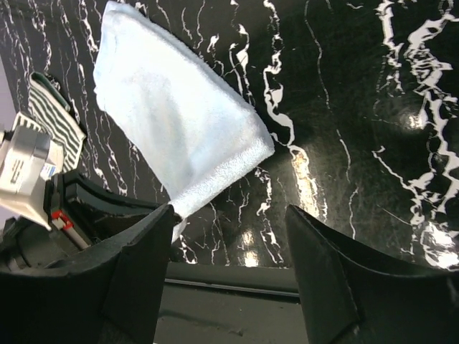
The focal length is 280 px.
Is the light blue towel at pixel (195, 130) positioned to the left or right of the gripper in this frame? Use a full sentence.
From the hand's current position, the light blue towel at pixel (195, 130) is to the left.
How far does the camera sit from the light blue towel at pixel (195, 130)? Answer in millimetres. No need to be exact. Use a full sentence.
The light blue towel at pixel (195, 130) is at a depth of 356 mm.
